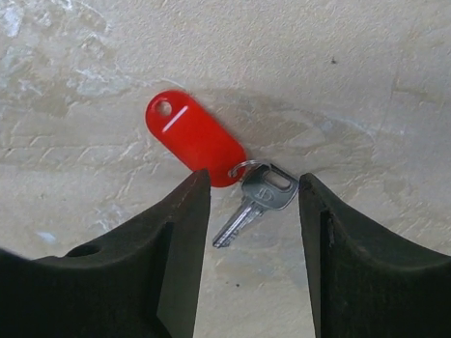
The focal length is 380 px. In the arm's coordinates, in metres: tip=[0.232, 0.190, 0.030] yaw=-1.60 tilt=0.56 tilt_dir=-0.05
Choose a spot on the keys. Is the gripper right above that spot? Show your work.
Keys: at (255, 192)
Going straight down, the gripper lands at: (253, 168)
Error right in the picture ≈ 0.001 m
Error up in the picture ≈ -0.011 m
Picture right, in the arm's axes = (cos(yaw), sin(yaw)) = (cos(-1.60), sin(-1.60)) = (-0.029, -1.000)
Picture up, in the arm's axes = (-sin(yaw), cos(yaw)) = (1.000, -0.029)
Move = error right × picture right + error up × picture up = 0.001 × (-0.029, -1.000) + (-0.011) × (1.000, -0.029) = (-0.011, -0.001) m
Goal = tip + move = (0.232, 0.190) + (-0.011, -0.001) = (0.221, 0.189) m
Length of the move = √((-0.011)² + (-0.001)²) = 0.011 m
Lined up (within 0.02 m)? 0.011 < 0.02, so yes
